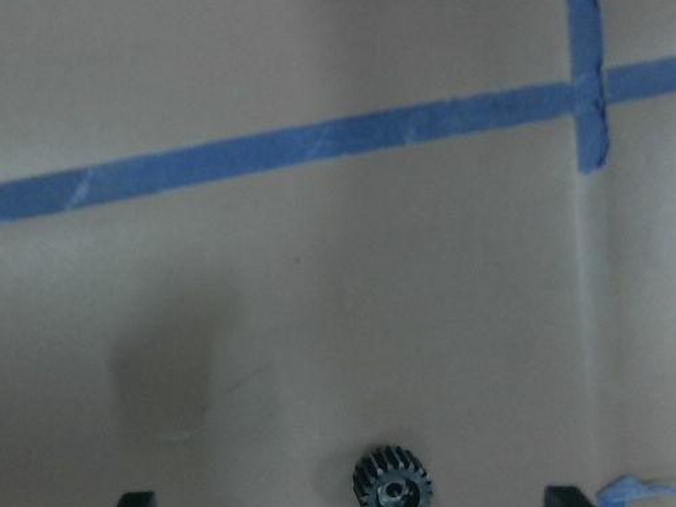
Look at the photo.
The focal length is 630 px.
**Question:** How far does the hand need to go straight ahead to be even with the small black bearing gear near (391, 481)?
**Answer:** about 23 millimeters

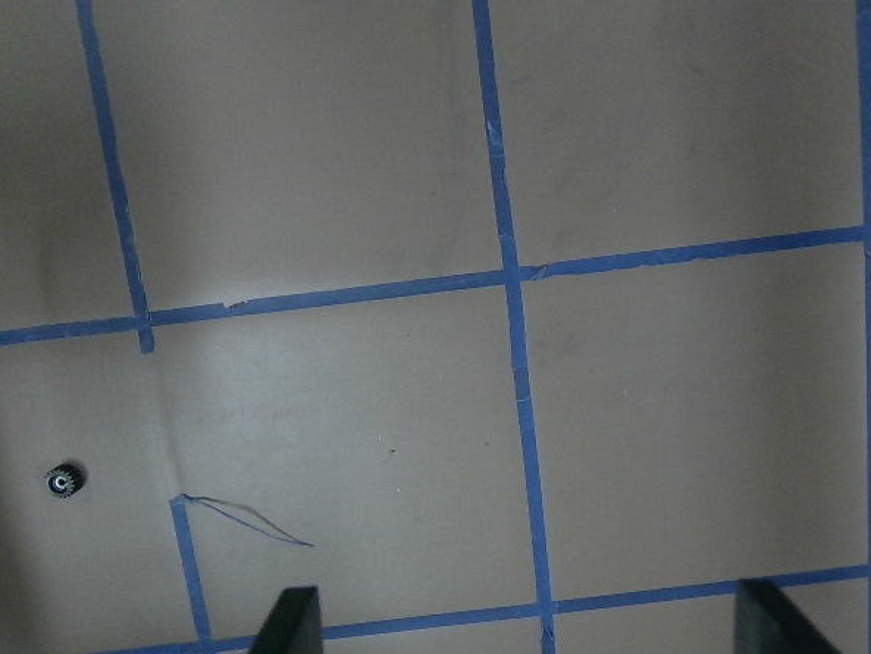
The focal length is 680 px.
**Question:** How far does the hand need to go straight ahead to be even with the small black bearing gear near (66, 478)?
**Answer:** about 297 millimeters

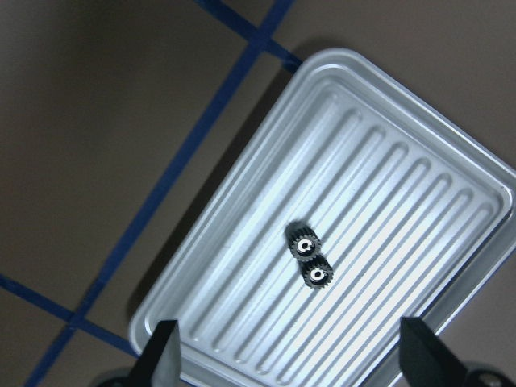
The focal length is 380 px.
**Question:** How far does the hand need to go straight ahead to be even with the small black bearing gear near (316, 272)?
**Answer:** about 108 millimeters

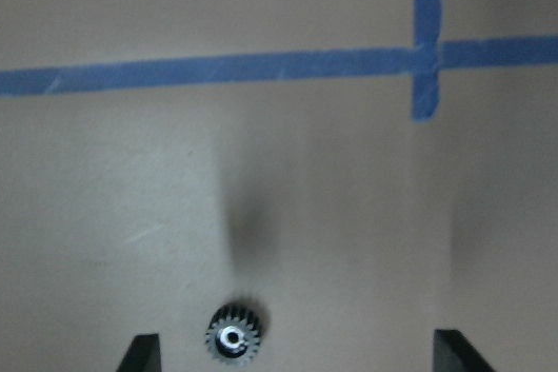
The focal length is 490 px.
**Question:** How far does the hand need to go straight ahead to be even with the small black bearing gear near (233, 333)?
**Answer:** about 32 millimeters

